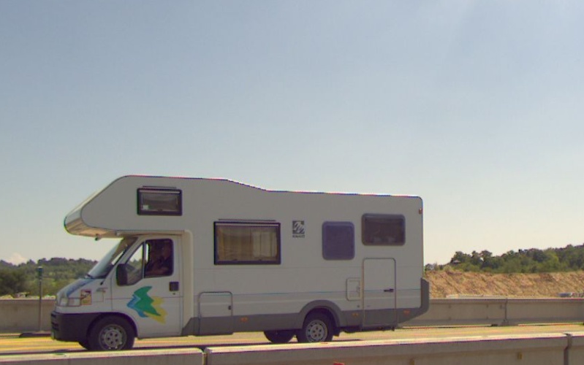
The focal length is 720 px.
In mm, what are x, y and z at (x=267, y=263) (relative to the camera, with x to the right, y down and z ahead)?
(-434, 1395, 12817)

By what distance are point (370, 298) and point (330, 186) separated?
86.5 inches

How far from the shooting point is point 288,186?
1313 cm

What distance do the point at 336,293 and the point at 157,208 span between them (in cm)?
363

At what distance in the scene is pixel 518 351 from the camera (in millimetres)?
7127

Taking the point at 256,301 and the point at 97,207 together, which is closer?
the point at 256,301

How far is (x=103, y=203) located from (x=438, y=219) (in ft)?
21.4

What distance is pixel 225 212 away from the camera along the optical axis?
1262cm

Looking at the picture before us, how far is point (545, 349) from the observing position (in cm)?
736

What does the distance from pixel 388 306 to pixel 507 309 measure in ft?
28.0

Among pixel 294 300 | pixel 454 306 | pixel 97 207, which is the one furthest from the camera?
pixel 454 306

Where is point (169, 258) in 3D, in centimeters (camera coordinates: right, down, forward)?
(-230, 140, 1371)

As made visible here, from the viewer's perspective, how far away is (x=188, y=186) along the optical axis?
1242 cm

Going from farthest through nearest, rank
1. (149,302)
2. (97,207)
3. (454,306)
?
(454,306) → (97,207) → (149,302)

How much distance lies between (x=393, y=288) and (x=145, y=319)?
4784 mm

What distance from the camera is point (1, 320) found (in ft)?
53.1

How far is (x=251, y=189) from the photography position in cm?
1283

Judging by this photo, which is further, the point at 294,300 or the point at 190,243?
the point at 190,243

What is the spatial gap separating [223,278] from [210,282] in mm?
252

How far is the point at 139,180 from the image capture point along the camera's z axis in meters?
12.1

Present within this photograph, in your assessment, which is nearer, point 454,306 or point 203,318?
point 203,318

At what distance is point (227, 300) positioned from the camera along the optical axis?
12.5 meters

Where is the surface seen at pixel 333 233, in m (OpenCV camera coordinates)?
(0.78, 0.92, 13.43)
